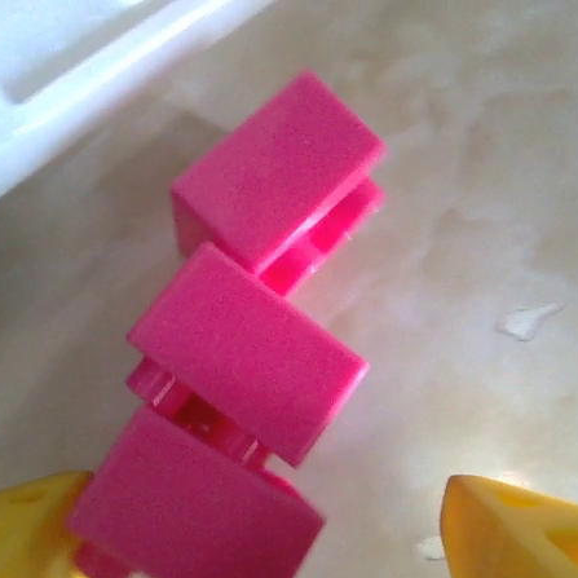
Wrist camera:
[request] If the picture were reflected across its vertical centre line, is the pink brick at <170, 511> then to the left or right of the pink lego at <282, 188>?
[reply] Right.
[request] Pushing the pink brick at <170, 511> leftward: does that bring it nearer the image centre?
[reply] No.
